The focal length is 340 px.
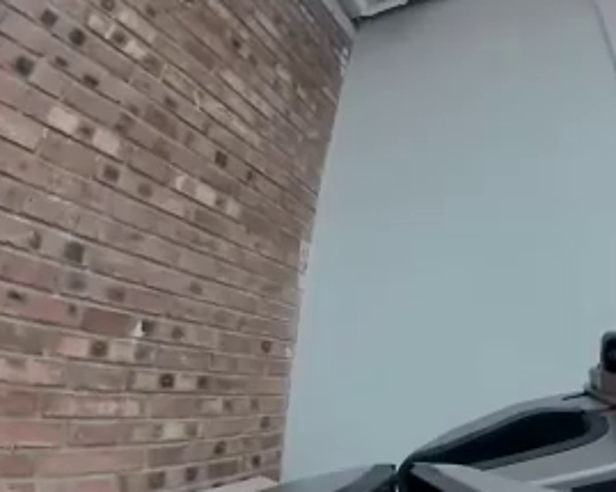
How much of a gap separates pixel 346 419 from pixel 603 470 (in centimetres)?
100.0

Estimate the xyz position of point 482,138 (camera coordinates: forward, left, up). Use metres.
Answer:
(0.995, -0.530, 0.360)

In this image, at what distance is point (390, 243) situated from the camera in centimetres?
107.1

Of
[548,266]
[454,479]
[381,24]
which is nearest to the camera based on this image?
[454,479]

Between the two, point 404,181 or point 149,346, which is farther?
point 404,181

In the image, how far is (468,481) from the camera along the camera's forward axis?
7.3cm

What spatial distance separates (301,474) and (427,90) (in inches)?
55.95

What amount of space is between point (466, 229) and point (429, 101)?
54.3 cm

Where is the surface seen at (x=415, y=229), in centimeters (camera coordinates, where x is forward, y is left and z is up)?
(103.1, -32.5, 5.5)

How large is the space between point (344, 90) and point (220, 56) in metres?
0.64

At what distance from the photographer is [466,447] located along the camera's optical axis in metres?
0.13

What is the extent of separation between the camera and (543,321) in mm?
706

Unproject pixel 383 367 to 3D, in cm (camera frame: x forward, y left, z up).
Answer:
(94.4, -21.0, -35.2)

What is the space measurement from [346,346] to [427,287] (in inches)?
12.40

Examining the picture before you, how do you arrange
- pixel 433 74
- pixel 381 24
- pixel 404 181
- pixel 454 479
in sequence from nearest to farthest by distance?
pixel 454 479 → pixel 404 181 → pixel 433 74 → pixel 381 24

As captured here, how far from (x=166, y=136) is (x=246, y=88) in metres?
0.34

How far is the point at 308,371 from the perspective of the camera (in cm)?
110.1

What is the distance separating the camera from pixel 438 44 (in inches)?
49.61

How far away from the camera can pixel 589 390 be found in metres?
0.13

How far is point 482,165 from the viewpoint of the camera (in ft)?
3.15

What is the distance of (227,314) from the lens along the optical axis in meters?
0.97

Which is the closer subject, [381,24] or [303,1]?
[303,1]
